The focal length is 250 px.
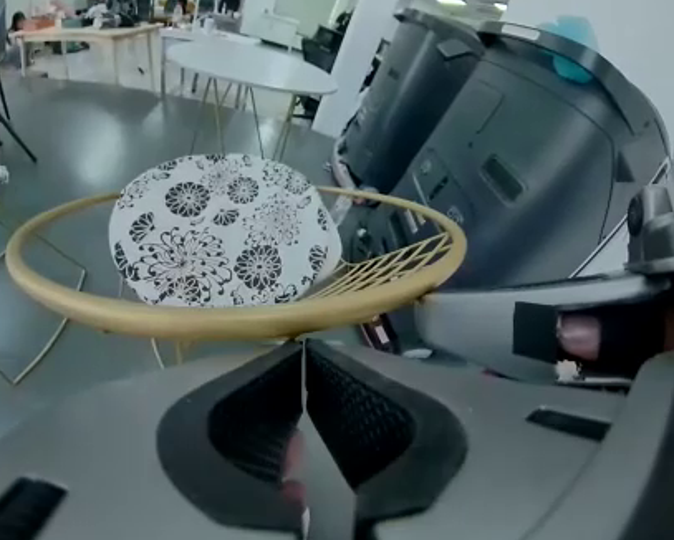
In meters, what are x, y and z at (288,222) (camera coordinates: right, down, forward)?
(-0.086, -0.083, 0.434)

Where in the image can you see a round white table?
(247, 65)

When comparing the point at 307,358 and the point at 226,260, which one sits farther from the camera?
the point at 226,260

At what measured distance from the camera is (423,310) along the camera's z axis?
0.137 meters

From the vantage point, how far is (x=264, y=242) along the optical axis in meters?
0.396

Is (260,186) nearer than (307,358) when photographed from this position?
No

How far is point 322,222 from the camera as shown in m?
0.455

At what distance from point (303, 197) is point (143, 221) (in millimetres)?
293

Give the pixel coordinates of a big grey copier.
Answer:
(505, 136)

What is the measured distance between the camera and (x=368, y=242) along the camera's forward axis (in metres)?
0.863

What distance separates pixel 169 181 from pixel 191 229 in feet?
0.416

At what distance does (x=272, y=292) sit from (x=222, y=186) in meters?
0.247

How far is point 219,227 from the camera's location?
386 millimetres

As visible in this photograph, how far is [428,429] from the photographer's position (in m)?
0.059

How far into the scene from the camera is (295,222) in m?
0.438

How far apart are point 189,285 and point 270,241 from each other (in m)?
0.149

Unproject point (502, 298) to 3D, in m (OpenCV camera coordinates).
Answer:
(0.060, 0.013, 0.086)

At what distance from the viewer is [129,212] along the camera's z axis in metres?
0.312

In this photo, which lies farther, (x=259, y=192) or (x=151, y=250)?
(x=259, y=192)
